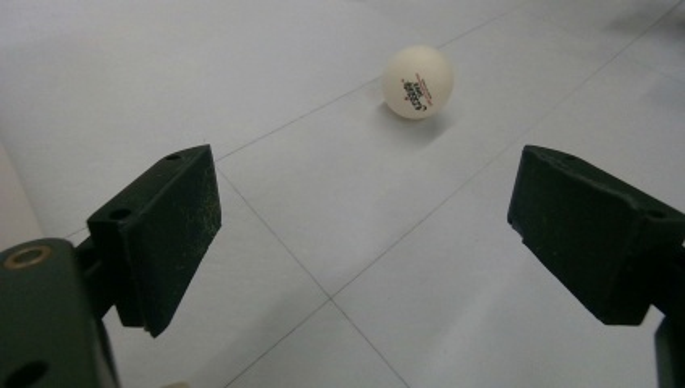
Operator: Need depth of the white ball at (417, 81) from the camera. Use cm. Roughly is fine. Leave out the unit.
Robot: 18
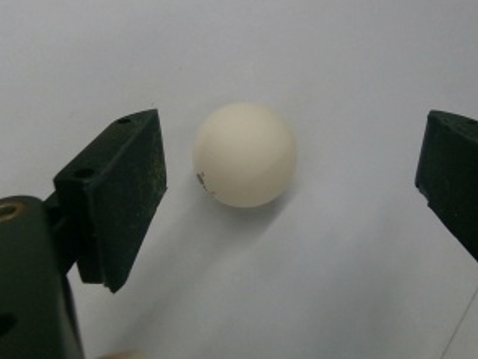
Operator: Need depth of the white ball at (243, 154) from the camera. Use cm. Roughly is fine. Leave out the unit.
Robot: 12
